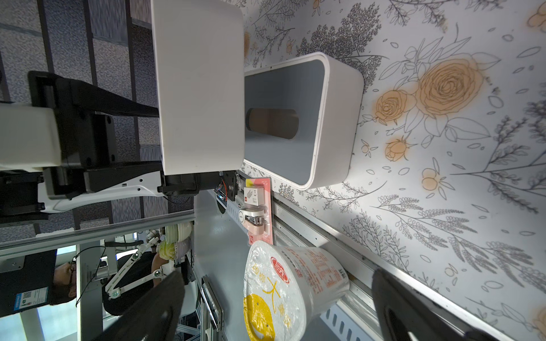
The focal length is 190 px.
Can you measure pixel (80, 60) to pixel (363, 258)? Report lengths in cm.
around 81.1 cm
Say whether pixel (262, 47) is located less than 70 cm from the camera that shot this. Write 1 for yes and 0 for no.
1
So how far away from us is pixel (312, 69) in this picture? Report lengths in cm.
around 17.7 cm
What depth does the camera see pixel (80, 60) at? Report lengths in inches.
around 20.9 in
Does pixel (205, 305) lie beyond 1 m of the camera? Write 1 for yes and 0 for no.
0
